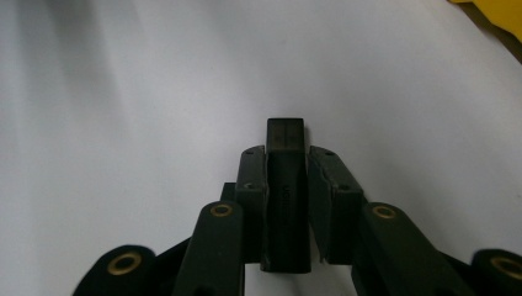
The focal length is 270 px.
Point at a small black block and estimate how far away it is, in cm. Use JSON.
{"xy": [286, 185], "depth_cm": 8.8}
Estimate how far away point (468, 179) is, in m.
0.112
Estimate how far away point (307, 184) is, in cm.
8.9
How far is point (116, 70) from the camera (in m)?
0.139
